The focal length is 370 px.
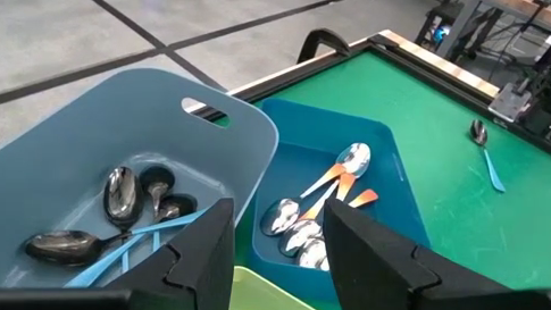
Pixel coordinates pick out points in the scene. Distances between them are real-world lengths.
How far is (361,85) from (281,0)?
2567 mm

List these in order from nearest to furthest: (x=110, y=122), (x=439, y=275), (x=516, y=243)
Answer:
(x=439, y=275) < (x=110, y=122) < (x=516, y=243)

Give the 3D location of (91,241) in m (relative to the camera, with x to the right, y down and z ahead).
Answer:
(-0.169, 0.080, 0.326)

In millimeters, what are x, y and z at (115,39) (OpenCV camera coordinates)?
(-923, -668, 2039)

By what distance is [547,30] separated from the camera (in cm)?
166.6

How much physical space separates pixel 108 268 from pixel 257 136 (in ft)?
0.610

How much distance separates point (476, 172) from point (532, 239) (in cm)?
12.7

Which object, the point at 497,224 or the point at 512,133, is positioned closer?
the point at 497,224

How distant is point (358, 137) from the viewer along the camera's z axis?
21.42 inches

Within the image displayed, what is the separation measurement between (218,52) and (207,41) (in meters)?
0.138

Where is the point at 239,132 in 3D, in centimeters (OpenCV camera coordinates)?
(-3.8, -2.4, 38.0)

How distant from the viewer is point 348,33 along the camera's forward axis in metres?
2.880

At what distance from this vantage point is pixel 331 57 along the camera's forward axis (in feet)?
2.524

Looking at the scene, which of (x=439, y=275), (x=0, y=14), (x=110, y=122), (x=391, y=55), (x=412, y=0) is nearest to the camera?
(x=439, y=275)

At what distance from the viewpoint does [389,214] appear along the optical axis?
0.458 meters

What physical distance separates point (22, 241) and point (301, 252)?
0.271m

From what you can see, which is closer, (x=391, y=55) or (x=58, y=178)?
(x=58, y=178)

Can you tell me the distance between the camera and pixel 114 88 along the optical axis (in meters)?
0.357

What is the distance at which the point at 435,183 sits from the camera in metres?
0.575

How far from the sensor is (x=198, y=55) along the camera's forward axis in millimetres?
2133

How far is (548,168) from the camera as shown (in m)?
0.691

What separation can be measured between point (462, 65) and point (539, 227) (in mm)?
2283
